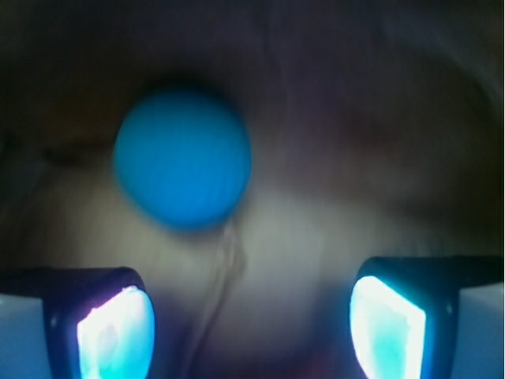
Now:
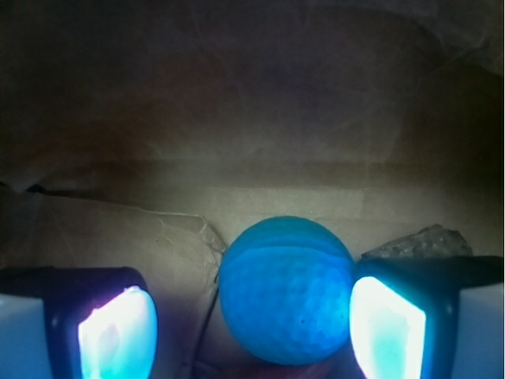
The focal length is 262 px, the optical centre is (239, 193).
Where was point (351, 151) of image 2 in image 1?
[376, 180]
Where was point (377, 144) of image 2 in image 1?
[402, 177]
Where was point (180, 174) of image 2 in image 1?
hidden
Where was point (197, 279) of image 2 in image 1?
[204, 276]
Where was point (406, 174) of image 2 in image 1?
[420, 210]
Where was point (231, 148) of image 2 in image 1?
[263, 152]
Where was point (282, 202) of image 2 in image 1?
[301, 215]
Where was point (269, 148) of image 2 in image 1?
[300, 160]
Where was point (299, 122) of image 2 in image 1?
[336, 143]
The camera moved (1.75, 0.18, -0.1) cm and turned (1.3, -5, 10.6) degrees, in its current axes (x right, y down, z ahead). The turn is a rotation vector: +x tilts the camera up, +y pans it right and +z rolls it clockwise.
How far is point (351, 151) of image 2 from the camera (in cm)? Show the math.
Match in image 1: (376, 180)
Lens distortion: small
Without the rotation = (376, 180) rotated by (-1.3, 5, -10.6) degrees = (402, 157)
Parallax in x = 402 - 351 = 51 px
Pixels from centre = 402 - 239 = 163 px
Depth = (focal length * move right - pixels from centre * move ahead) / parallax = (262 * 1.75 - 163 * (-0.1)) / 51 = (458.5 - (-16.3)) / 51 = 474.8 / 51 = 9.3 cm
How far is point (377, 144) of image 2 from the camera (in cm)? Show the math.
Match in image 1: (402, 177)
Lens distortion: small
Without the rotation = (402, 177) rotated by (-1.3, 5, -10.6) degrees = (429, 149)
Parallax in x = 429 - 377 = 52 px
Pixels from centre = 429 - 239 = 190 px
Depth = (focal length * move right - pixels from centre * move ahead) / parallax = (262 * 1.75 - 190 * (-0.1)) / 52 = (458.5 - (-19)) / 52 = 477.5 / 52 = 9.2 cm
